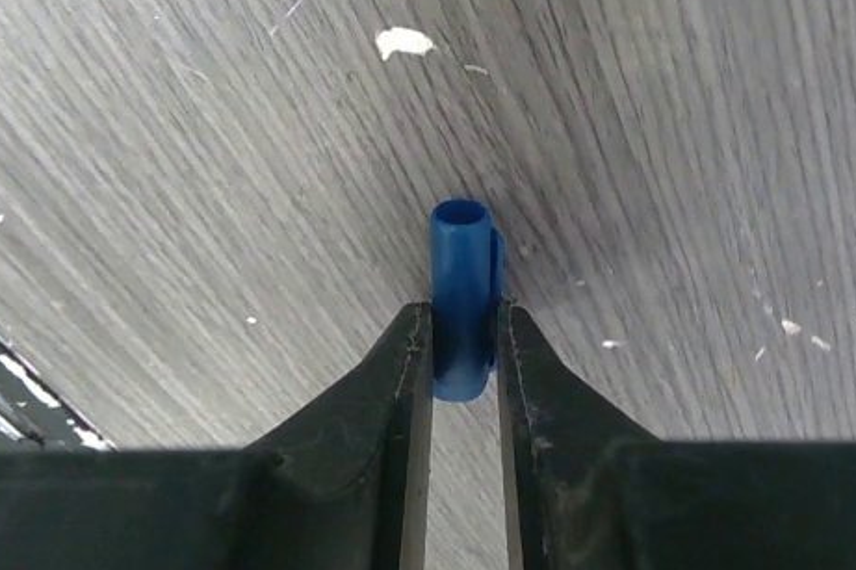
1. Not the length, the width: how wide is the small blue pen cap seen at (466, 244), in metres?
around 0.014 m
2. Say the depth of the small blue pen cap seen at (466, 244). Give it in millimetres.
around 132 mm
